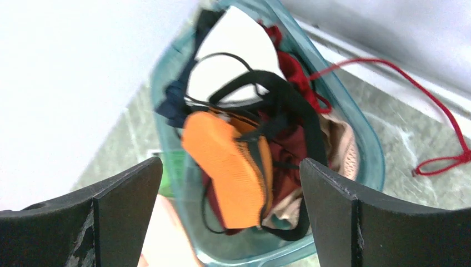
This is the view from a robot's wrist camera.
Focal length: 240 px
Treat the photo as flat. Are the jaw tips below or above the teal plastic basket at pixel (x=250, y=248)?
Above.
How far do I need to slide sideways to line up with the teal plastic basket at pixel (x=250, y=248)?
1.8 centimetres to the right.
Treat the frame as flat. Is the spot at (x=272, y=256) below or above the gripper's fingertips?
Below.
